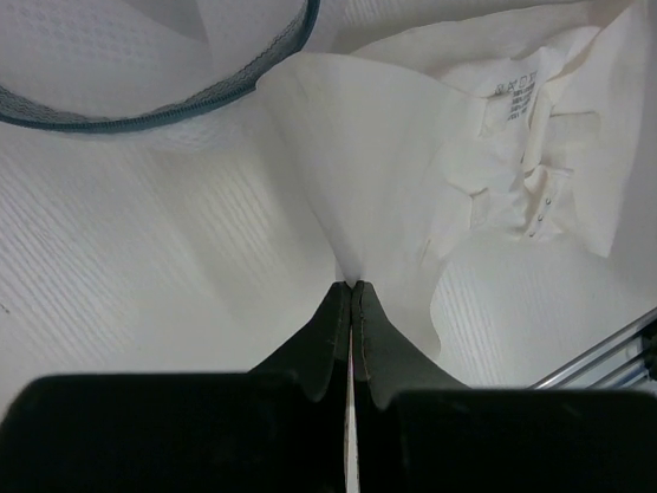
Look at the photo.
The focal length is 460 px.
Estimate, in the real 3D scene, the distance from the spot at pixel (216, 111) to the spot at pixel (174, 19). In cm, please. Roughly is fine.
6 centimetres
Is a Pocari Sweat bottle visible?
no
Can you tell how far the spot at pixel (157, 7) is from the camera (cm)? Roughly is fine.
19 centimetres
